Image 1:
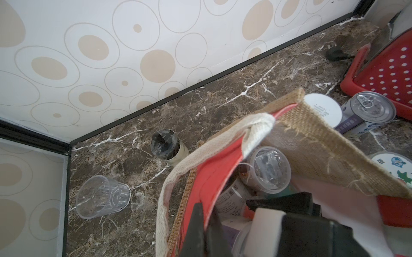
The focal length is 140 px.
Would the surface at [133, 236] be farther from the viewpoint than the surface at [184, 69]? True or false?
false
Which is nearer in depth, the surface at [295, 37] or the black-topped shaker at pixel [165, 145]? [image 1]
the black-topped shaker at pixel [165, 145]
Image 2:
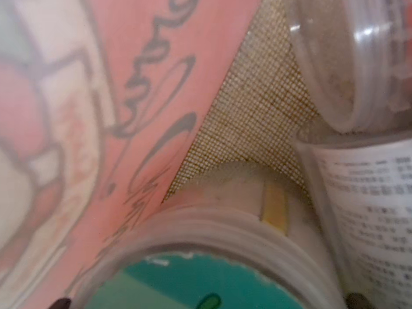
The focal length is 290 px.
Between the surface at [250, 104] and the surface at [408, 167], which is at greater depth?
the surface at [250, 104]
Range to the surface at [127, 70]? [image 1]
41.5 cm
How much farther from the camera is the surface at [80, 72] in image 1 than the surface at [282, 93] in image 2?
24.7 cm
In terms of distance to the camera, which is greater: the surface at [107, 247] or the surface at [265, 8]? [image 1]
the surface at [265, 8]
